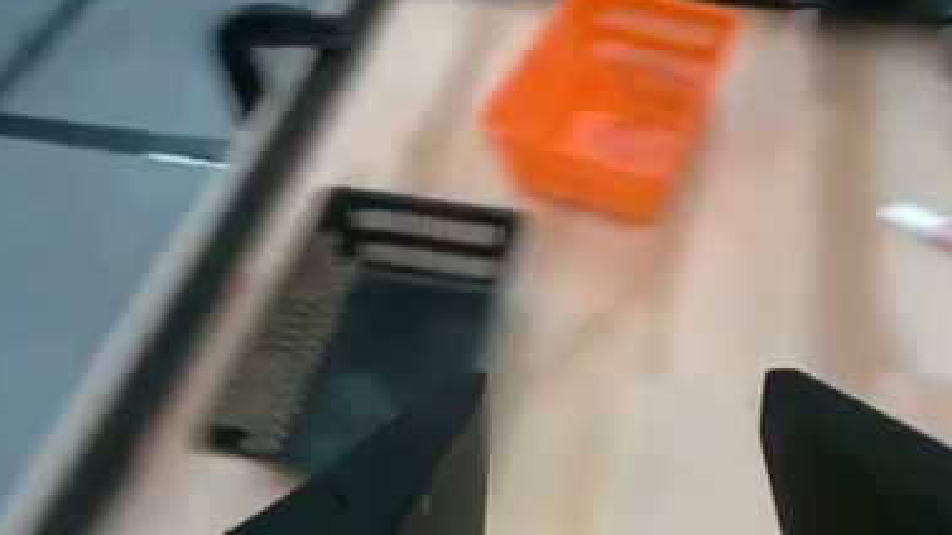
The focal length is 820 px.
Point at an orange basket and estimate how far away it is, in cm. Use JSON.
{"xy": [599, 102], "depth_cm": 54.1}
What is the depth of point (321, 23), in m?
0.553
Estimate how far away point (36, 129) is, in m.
1.864
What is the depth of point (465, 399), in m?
0.094
